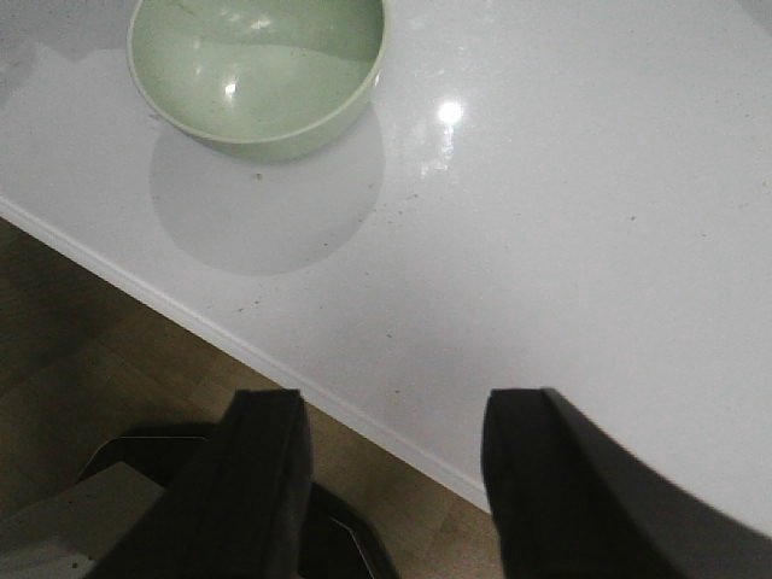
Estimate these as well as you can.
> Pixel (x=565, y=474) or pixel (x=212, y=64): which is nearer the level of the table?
pixel (x=212, y=64)
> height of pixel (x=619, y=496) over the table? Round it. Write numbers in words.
twenty-two centimetres
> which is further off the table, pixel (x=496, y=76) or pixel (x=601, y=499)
pixel (x=601, y=499)
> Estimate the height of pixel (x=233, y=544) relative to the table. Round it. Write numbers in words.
twenty-three centimetres
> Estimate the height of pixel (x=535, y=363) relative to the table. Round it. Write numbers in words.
zero centimetres
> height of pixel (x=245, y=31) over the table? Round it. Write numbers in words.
two centimetres
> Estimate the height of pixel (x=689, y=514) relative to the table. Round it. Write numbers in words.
twenty-three centimetres
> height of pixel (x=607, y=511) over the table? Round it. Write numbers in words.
twenty-two centimetres
